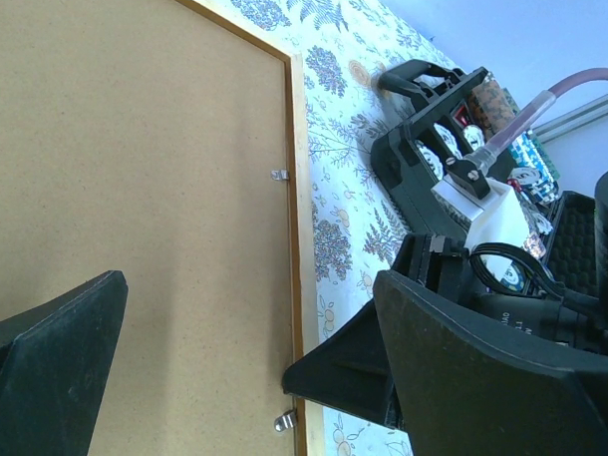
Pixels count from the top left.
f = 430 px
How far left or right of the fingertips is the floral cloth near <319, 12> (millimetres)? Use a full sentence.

To be in line with the floral cloth near <319, 12>, the fingertips should slide 71 millimetres to the right.

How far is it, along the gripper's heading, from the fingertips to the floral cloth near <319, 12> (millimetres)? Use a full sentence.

Measured along the approach axis, the fingertips are short of the floral cloth near <319, 12> by 410 millimetres.

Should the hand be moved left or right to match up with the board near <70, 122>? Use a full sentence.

Relative to my fingers, the board near <70, 122> is on my left.

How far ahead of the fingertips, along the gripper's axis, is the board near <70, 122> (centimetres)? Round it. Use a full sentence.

The gripper's remaining advance to be level with the board near <70, 122> is 12 centimetres.

